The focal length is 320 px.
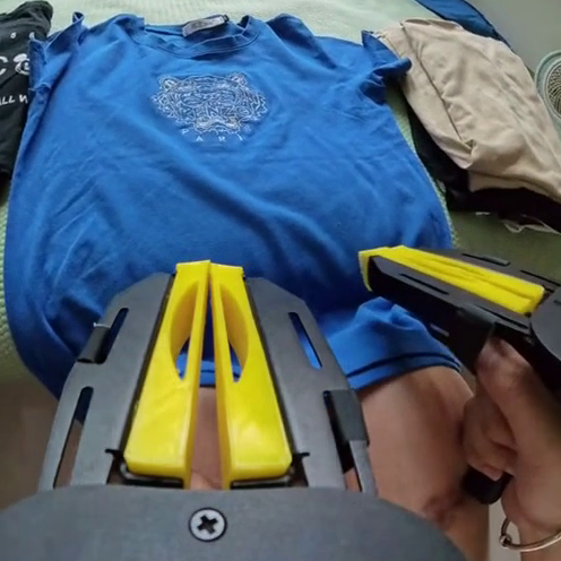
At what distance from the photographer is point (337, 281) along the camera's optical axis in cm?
34.3

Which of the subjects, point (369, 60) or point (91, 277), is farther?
point (369, 60)

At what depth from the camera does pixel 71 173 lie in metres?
0.294

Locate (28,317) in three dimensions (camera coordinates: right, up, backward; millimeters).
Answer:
(-241, -36, -243)

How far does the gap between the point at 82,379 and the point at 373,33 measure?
29.70 inches

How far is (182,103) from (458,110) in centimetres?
40.0

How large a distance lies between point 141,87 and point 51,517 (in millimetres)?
479

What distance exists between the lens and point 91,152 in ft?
1.013

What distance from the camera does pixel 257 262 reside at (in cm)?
31.4

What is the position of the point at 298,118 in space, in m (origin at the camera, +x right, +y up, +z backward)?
(0.031, 0.223, -0.414)

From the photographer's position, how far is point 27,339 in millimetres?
244

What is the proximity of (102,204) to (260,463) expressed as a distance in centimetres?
31.6

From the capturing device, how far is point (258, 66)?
449mm

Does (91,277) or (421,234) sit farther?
(421,234)

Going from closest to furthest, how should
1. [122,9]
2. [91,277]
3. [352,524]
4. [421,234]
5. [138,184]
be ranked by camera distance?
[352,524] < [91,277] < [138,184] < [421,234] < [122,9]

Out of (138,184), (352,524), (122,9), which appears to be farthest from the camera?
(122,9)

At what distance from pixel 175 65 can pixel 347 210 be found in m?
0.344

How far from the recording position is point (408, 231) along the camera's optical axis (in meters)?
0.372

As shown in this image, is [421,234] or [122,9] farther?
[122,9]

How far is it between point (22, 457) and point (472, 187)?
1.044 m

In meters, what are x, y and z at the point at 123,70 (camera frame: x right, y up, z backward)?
(-0.216, 0.316, -0.374)

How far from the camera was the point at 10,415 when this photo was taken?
555 mm

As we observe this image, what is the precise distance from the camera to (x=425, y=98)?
17.37 inches
